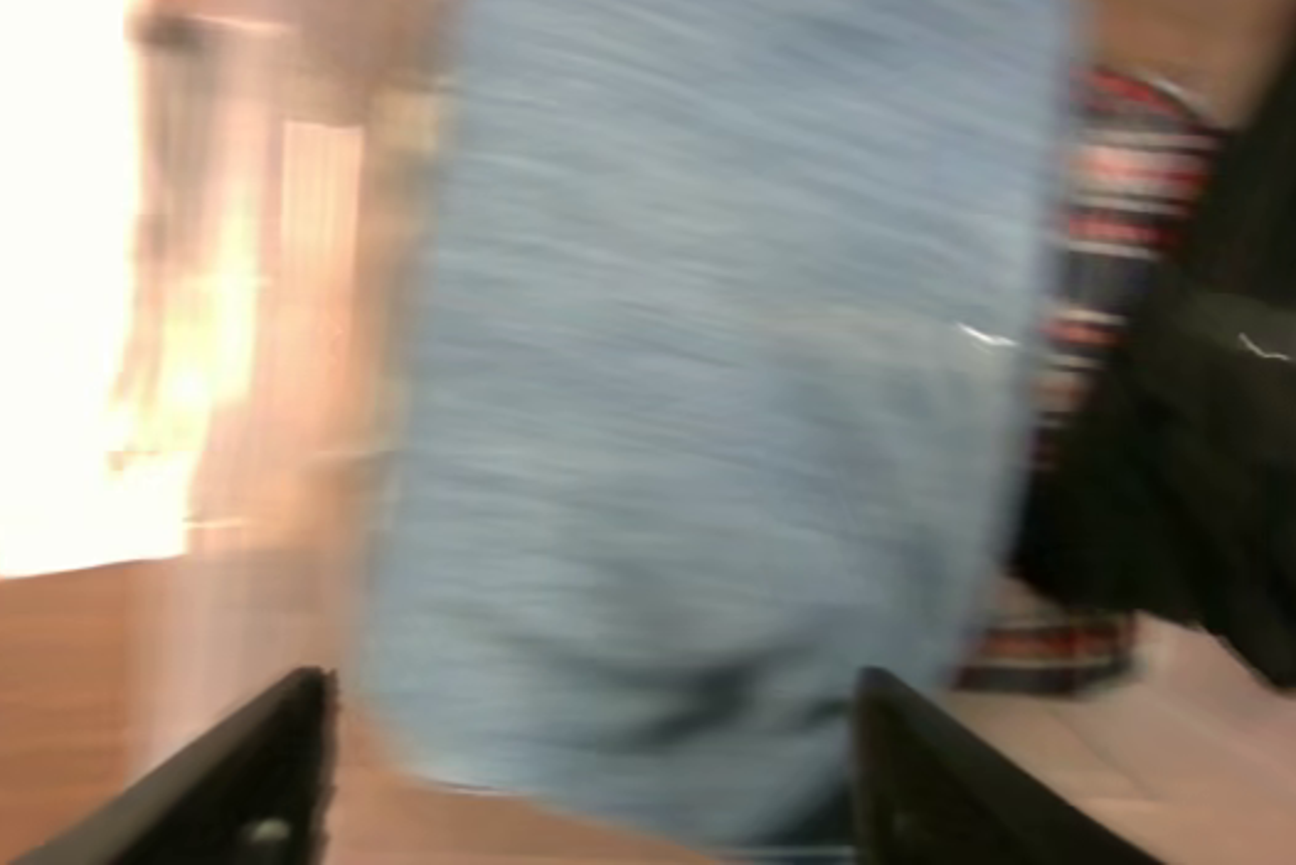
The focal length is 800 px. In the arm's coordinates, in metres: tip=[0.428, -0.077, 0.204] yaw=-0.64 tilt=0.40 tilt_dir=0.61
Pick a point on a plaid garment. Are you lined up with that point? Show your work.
Plaid garment: pixel (1053, 646)
Going straight down, the gripper lands at: (542, 535)
Error right in the image ≈ 0.180 m
Error up in the image ≈ -0.056 m
Image right, in the arm's axes = (cos(yaw), sin(yaw)) = (cos(-0.64), sin(-0.64)) = (0.802, -0.597)
Image up, in the arm's axes = (-sin(yaw), cos(yaw)) = (0.597, 0.802)
Move = error right × image right + error up × image up = 0.180 × (0.802, -0.597) + (-0.056) × (0.597, 0.802) = (0.111, -0.152) m
Target = tip + move = (0.428, -0.077) + (0.111, -0.152) = (0.539, -0.229) m
Length of the move = √(0.111² + (-0.152)²) = 0.188 m
Lined up (within 0.02 m)? 0.188 ≥ 0.02, so no
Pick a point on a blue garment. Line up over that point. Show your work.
Blue garment: pixel (735, 264)
Going straight down, the gripper lands at: (542, 535)
Error right in the image ≈ 0.045 m
Error up in the image ≈ 0.063 m
Image right, in the arm's axes = (cos(yaw), sin(yaw)) = (cos(-0.64), sin(-0.64)) = (0.802, -0.597)
Image up, in the arm's axes = (-sin(yaw), cos(yaw)) = (0.597, 0.802)
Move = error right × image right + error up × image up = 0.045 × (0.802, -0.597) + 0.063 × (0.597, 0.802) = (0.074, 0.024) m
Target = tip + move = (0.428, -0.077) + (0.074, 0.024) = (0.502, -0.053) m
Length of the move = √(0.074² + 0.024²) = 0.078 m
Lined up to begin with (within 0.02 m)? 0.078 ≥ 0.02, so no
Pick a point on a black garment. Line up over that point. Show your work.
Black garment: pixel (1206, 508)
Going straight down, the gripper lands at: (542, 535)
Error right in the image ≈ 0.192 m
Error up in the image ≈ 0.000 m
Image right, in the arm's axes = (cos(yaw), sin(yaw)) = (cos(-0.64), sin(-0.64)) = (0.802, -0.597)
Image up, in the arm's axes = (-sin(yaw), cos(yaw)) = (0.597, 0.802)
Move = error right × image right + error up × image up = 0.192 × (0.802, -0.597) + 0.000 × (0.597, 0.802) = (0.154, -0.115) m
Target = tip + move = (0.428, -0.077) + (0.154, -0.115) = (0.582, -0.192) m
Length of the move = √(0.154² + (-0.115)²) = 0.192 m
Lined up to begin with (within 0.02 m)? 0.192 ≥ 0.02, so no
